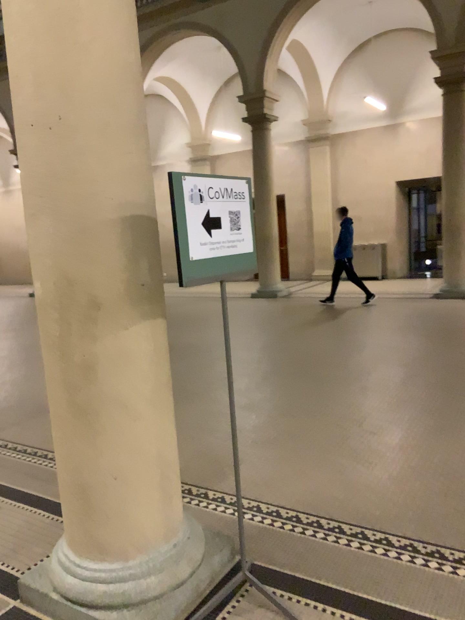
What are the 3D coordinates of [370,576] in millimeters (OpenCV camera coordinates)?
(632, 1241, 2354)

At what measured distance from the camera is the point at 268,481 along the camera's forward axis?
328cm

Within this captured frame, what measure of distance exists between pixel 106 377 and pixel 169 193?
2.55ft

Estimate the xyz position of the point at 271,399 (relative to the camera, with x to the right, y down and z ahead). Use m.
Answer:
(0.37, 0.89, 4.76)

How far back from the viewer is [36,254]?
2025 mm

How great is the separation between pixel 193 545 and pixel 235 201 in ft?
5.01

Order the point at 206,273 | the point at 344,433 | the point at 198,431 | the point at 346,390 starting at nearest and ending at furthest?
1. the point at 206,273
2. the point at 344,433
3. the point at 198,431
4. the point at 346,390

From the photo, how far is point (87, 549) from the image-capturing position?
7.12 ft

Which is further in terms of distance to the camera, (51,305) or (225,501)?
(225,501)

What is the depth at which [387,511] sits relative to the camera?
113 inches

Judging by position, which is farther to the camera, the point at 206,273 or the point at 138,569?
the point at 138,569

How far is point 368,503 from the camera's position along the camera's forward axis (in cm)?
296

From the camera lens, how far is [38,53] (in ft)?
6.20

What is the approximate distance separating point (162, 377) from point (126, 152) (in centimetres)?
94

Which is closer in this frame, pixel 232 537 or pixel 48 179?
pixel 48 179

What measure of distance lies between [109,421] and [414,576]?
1.53 metres

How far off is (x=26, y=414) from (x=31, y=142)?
356cm

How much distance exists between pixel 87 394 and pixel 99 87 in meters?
1.18

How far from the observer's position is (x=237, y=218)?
6.78 ft

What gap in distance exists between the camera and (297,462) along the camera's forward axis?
3.52m

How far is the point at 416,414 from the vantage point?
13.8ft

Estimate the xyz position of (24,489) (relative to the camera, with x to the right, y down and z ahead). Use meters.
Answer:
(-1.38, 1.24, 3.45)

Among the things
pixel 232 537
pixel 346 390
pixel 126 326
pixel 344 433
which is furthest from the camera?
pixel 346 390
